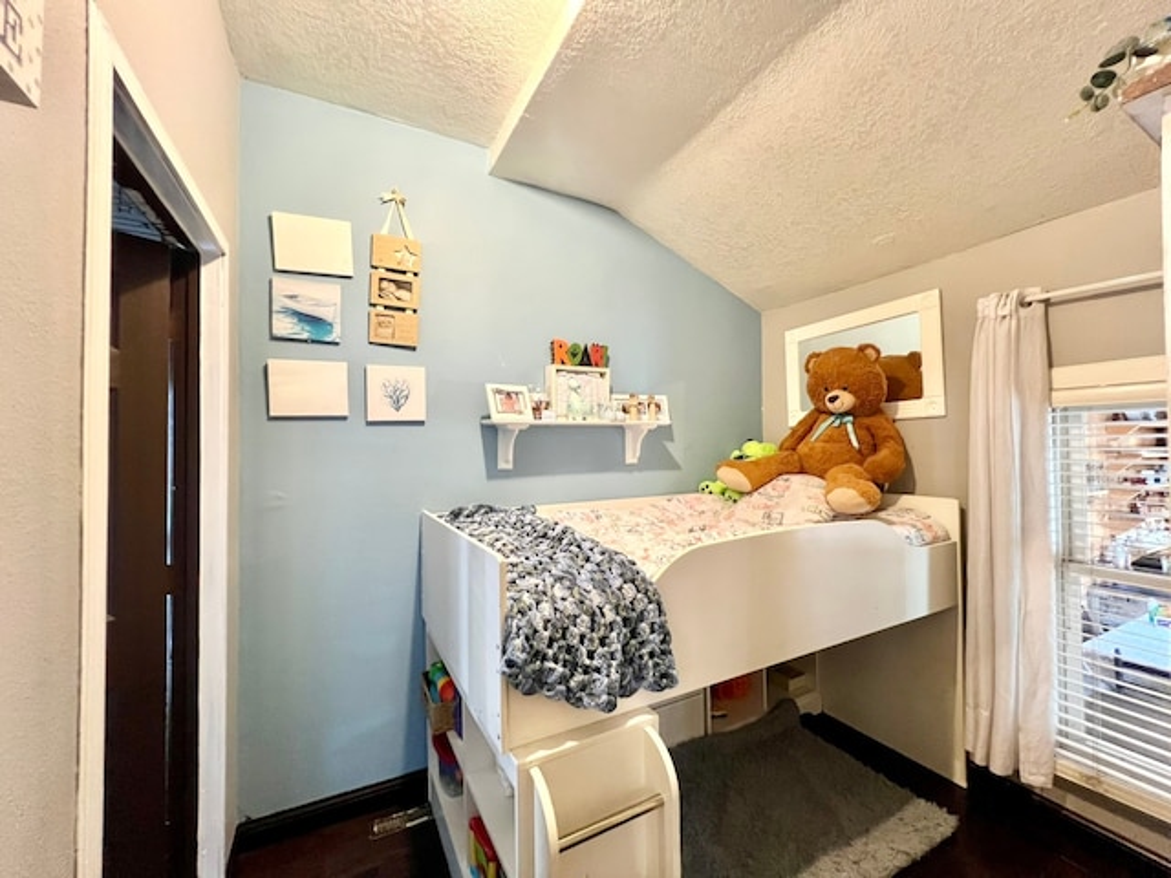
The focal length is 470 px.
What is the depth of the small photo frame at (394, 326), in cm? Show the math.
Endpoints: (368, 328), (419, 328)
True span ≈ 18.2 cm
Apparent span = 419 − 368 = 51 px
Distance from the camera = focal length × true span ÷ apparent span = 470 × 18.2 ÷ 51 = 167.7 cm
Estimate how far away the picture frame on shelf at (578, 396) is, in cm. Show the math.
Endpoints: (545, 392), (611, 392)
True span ≈ 27.1 cm
Apparent span = 611 − 545 = 66 px
Distance from the camera = focal length × true span ÷ apparent span = 470 × 27.1 ÷ 66 = 193.0 cm
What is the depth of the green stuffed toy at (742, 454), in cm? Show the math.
Endpoints: (768, 442), (715, 496)
True span ≈ 35.1 cm
Apparent span = √((768 − 715)² + (496 − 442)²) = 76 px
Distance from the camera = focal length × true span ÷ apparent span = 470 × 35.1 ÷ 76 = 217.1 cm
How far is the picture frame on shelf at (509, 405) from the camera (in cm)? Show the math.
Endpoints: (487, 402), (532, 402)
True span ≈ 17.0 cm
Apparent span = 532 − 487 = 45 px
Distance from the camera = focal length × true span ÷ apparent span = 470 × 17.0 ÷ 45 = 177.6 cm
